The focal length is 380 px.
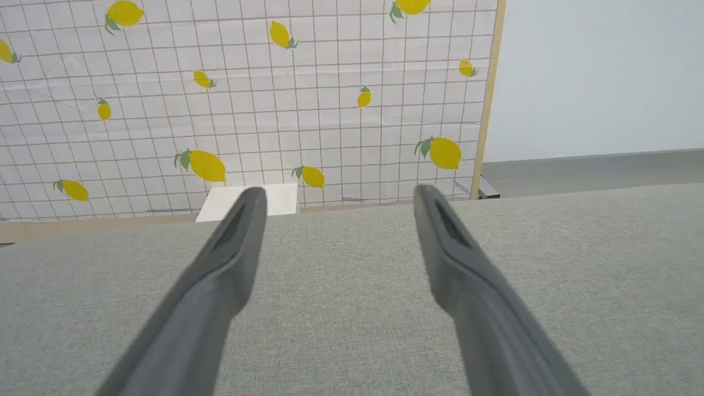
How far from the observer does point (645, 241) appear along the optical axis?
38.0 centimetres

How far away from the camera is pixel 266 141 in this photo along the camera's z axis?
882mm

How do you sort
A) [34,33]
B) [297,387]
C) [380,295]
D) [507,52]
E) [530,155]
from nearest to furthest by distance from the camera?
[297,387]
[380,295]
[34,33]
[507,52]
[530,155]

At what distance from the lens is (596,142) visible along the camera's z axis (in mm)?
1210

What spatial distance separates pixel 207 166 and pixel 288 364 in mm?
736

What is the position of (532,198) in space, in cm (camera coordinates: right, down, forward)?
(22.7, -0.1, 49.1)

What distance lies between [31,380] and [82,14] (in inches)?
29.10

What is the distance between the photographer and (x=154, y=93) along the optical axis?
790 millimetres

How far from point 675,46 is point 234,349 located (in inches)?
55.42

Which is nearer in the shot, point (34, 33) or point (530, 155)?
point (34, 33)

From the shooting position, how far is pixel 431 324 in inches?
11.35

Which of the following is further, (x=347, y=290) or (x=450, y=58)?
(x=450, y=58)

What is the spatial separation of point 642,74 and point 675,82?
0.12 meters

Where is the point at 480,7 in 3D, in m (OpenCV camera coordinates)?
(0.273, -0.406, 0.788)

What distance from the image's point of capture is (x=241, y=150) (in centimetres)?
88.7

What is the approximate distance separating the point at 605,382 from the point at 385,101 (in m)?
0.71

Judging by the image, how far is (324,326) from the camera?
0.940 ft

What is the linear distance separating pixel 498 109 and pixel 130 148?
3.270 ft

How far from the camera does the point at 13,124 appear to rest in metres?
0.78

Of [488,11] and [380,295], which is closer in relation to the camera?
[380,295]

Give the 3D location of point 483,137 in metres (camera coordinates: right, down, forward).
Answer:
(0.323, -0.152, 0.944)

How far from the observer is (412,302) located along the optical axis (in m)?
0.31

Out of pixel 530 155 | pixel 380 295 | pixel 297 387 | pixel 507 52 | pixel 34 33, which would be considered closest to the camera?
pixel 297 387
